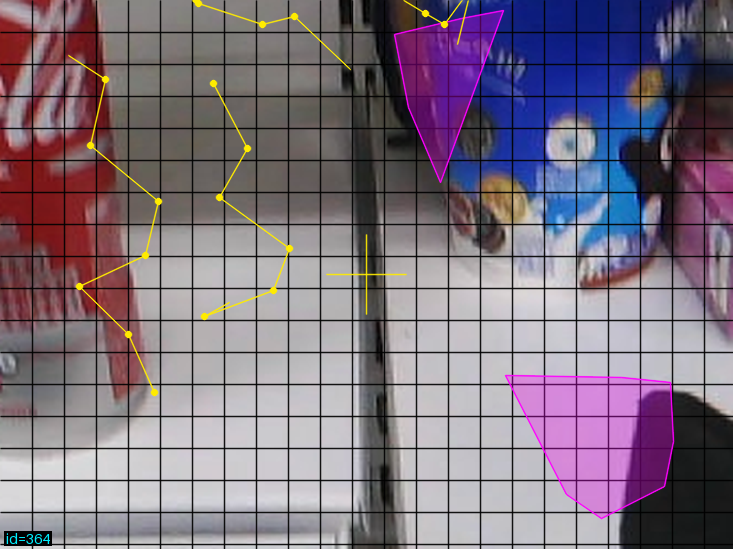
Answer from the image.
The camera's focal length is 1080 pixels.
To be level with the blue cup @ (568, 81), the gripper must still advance 0.198 metres.
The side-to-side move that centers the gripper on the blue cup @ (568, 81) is 0.083 metres right.
